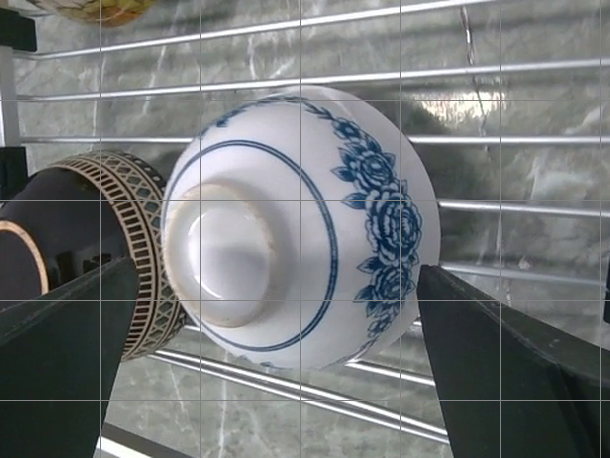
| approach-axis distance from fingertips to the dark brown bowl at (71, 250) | 39 millimetres |
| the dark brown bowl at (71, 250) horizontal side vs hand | Left |
